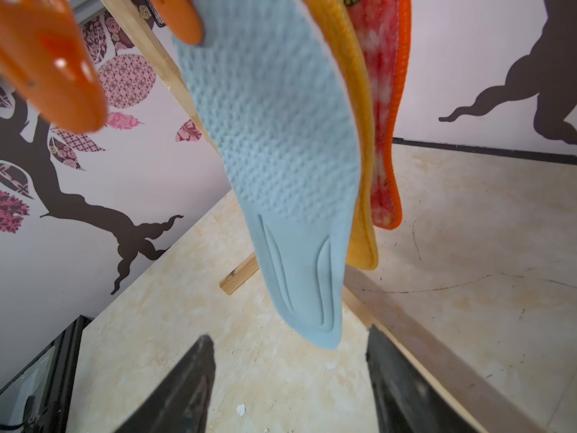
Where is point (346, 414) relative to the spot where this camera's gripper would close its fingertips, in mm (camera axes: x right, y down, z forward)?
(54, 126, 138)

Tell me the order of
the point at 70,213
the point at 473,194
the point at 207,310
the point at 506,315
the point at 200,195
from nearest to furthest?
the point at 506,315 < the point at 473,194 < the point at 207,310 < the point at 70,213 < the point at 200,195

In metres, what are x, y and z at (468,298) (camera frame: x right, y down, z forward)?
(0.181, 0.076, 0.244)

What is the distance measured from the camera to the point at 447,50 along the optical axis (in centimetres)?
33.1

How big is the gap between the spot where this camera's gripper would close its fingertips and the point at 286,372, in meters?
0.224

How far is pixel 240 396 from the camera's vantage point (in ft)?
0.967

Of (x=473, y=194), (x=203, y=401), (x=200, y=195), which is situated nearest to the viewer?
(x=203, y=401)

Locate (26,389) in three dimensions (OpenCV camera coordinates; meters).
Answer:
(-0.535, 0.331, 0.510)

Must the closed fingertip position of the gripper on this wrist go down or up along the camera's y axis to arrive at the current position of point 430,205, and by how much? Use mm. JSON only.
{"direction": "up", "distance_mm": 62}

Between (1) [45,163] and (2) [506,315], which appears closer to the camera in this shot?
(2) [506,315]

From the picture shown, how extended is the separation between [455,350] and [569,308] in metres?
0.095

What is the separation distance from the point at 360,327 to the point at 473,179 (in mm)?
242

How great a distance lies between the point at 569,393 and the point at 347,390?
0.165 meters

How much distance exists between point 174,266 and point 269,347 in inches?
13.39

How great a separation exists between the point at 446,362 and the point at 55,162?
2.410 ft

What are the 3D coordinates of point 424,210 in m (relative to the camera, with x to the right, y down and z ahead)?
(0.188, -0.008, 0.332)

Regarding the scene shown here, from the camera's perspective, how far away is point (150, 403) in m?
0.065

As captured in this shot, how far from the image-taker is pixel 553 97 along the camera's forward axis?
0.928 feet

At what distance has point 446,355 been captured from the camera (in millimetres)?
225

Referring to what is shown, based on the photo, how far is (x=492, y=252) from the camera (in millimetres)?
259

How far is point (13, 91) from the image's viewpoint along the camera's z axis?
17.62 inches

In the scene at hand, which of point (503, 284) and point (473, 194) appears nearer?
point (503, 284)

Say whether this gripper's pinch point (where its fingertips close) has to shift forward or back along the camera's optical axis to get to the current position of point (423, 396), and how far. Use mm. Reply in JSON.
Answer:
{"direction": "back", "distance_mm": 32}

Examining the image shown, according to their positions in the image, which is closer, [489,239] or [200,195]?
[489,239]

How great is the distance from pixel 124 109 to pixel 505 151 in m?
0.725

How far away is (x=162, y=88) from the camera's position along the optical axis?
573mm

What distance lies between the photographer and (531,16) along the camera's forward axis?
0.837 feet
